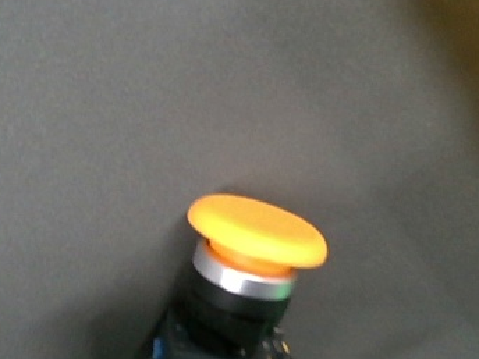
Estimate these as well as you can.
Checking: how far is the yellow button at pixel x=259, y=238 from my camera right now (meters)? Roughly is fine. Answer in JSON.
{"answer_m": 0.14}
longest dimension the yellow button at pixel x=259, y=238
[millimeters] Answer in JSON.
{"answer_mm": 39}
